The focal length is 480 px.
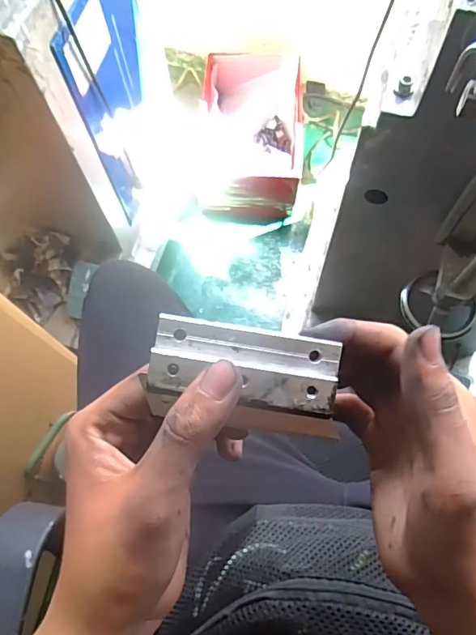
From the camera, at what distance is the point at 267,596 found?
1.008ft

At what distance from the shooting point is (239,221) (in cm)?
120.0

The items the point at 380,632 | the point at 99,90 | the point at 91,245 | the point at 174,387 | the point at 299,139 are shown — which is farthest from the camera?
the point at 299,139

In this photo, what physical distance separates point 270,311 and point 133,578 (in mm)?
964

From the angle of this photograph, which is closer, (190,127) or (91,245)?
(91,245)

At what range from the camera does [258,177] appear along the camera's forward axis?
3.951 ft

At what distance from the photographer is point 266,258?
3.870 ft

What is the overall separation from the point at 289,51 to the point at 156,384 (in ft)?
4.28

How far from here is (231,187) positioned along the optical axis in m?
1.21

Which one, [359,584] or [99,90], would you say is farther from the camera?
[99,90]

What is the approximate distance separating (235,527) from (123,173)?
29.09 inches

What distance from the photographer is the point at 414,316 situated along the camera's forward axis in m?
0.62

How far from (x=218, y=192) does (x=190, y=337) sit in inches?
41.12

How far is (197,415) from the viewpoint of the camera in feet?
0.62

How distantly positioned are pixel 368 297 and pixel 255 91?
0.65 metres

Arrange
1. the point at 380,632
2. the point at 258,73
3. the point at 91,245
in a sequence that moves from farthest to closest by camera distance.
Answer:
the point at 258,73
the point at 91,245
the point at 380,632

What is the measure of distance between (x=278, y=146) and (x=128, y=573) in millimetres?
1153

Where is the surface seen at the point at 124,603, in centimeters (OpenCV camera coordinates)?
(-4.5, 11.3, 19.1)

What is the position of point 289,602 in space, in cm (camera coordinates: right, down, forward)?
(3.2, 17.9, 30.3)

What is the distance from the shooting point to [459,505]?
18.4 centimetres

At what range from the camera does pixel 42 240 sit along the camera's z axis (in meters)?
1.00

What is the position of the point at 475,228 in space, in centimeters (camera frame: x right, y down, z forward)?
(27.4, -10.3, 55.6)

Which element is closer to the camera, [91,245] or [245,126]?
[91,245]
